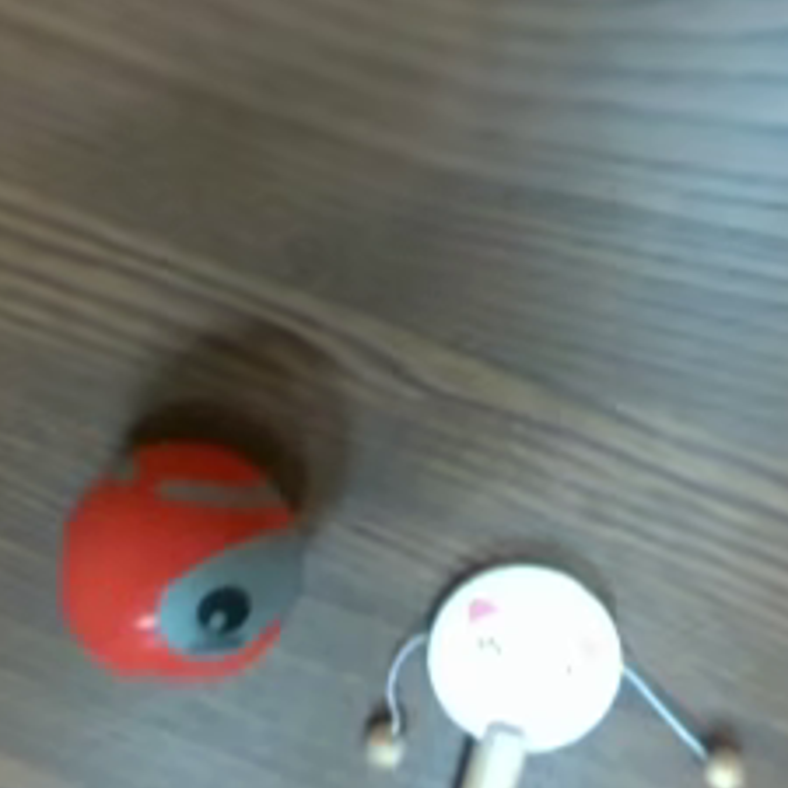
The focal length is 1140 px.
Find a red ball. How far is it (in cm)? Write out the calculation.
Pixel: (176, 583)
Edges: (64, 560), (299, 560)
Apparent size = 299 - 64 = 235 px
Real size ~ 5.4 cm
Depth = focal length * real size / apparent size = 1140 * 5.4 / 235 = 26.2 cm
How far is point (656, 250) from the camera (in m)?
0.281
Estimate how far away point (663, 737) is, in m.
0.311
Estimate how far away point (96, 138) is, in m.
0.287
